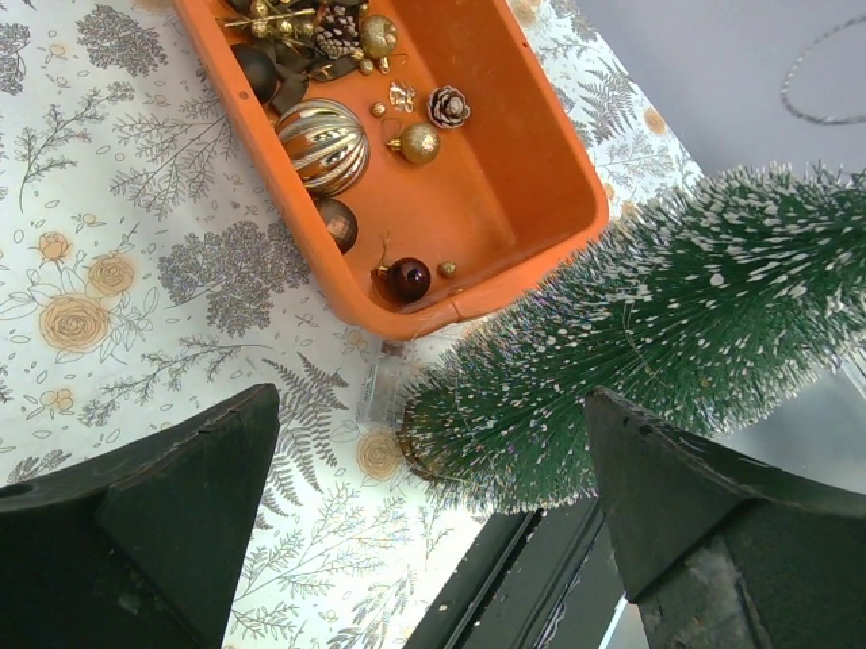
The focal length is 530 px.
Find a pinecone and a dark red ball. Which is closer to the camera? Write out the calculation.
Pinecone: at (449, 111), depth ≈ 51.1 cm
Dark red ball: at (407, 273), depth ≈ 44.2 cm
Comparison: 44.2 < 51.1
Answer: dark red ball
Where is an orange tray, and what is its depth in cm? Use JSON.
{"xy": [509, 199], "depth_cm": 53.6}
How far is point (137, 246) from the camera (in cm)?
38.2
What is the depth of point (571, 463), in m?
0.247
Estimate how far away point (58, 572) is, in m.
0.063
